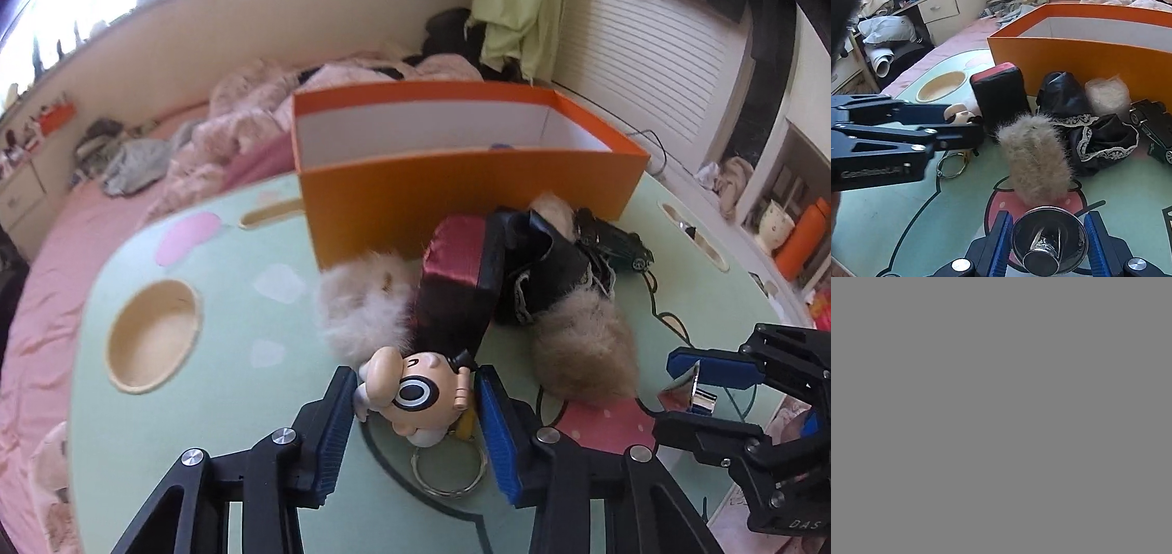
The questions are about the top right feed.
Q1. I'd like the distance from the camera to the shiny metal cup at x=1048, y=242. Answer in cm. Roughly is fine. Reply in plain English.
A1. That's 9 cm.

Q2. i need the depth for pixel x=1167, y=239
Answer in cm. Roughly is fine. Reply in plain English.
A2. Close to 11 cm.

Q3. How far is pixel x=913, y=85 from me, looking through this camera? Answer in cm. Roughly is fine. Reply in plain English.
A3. 37 cm from the camera.

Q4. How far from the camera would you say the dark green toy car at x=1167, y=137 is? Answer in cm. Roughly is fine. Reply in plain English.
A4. Approximately 13 cm.

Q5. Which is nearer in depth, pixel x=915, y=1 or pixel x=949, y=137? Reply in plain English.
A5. That's pixel x=949, y=137.

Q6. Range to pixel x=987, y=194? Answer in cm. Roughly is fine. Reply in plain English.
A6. The camera is 17 cm from pixel x=987, y=194.

